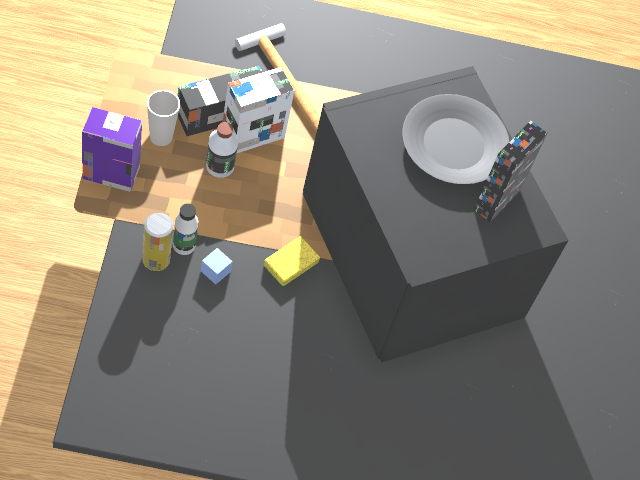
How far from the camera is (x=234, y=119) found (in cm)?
278.0

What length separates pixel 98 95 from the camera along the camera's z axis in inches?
148.36

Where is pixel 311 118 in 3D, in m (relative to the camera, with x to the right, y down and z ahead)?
(-0.017, -0.250, 2.902)

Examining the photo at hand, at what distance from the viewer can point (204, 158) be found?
284.2cm

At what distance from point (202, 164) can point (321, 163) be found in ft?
0.948

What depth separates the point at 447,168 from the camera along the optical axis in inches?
100.07

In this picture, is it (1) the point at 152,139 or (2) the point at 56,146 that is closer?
(1) the point at 152,139

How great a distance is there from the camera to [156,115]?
2.740 metres

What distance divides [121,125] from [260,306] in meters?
0.432

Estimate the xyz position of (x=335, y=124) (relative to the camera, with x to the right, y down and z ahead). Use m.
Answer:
(0.028, -0.210, 2.564)

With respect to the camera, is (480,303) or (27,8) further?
(27,8)

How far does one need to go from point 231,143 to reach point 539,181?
658 mm

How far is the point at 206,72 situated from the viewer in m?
2.953

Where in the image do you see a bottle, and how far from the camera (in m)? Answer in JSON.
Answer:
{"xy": [222, 151], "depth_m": 2.746}

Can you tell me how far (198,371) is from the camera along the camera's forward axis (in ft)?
8.532

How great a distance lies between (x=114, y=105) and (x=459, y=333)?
843 millimetres

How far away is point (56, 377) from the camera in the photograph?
333.6cm

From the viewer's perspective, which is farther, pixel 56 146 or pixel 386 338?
pixel 56 146
